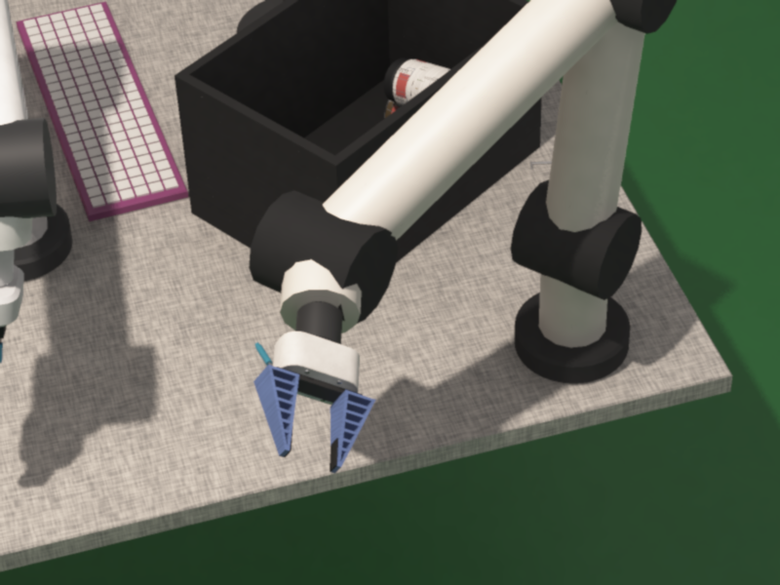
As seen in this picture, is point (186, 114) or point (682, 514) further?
point (682, 514)

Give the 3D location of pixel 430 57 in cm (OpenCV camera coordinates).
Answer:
(5.3, -30.9, 274.3)

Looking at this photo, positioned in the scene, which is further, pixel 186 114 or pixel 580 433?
pixel 580 433

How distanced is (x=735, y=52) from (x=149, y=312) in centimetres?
174.4

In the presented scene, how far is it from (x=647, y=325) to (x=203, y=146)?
1.889 ft

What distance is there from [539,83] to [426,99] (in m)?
0.359

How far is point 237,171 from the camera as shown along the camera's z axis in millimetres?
2508

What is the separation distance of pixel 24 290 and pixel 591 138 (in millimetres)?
753

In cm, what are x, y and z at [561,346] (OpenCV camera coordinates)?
(19.7, 6.2, 240.3)

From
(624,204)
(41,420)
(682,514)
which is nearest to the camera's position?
(41,420)

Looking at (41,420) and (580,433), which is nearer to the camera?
(41,420)

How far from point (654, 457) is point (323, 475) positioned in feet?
3.261

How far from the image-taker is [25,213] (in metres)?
2.066

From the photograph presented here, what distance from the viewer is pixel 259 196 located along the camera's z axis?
2.505 metres

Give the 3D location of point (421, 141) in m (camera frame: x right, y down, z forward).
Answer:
(0.031, -0.150, 2.076)

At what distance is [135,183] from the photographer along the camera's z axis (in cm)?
265.6

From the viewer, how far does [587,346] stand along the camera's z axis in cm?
240.2

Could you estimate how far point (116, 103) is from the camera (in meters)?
2.775

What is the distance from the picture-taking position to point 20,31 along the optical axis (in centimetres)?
290.0

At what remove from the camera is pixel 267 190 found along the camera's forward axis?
2.486m

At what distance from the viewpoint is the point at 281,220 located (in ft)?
6.783

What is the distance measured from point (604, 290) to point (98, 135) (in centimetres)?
77.2

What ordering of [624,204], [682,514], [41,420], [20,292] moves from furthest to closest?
[682,514], [624,204], [41,420], [20,292]
